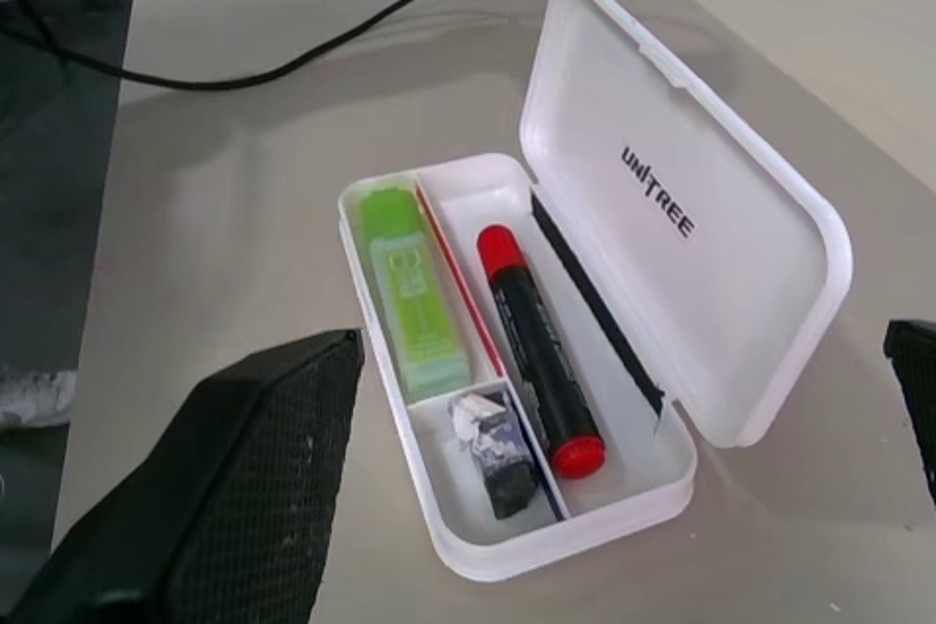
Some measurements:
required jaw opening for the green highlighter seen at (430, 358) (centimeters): 2.2
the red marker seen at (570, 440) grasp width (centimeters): 1.7
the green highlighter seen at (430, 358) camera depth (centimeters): 27.2
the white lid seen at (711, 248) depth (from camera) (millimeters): 245
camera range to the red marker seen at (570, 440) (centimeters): 24.4
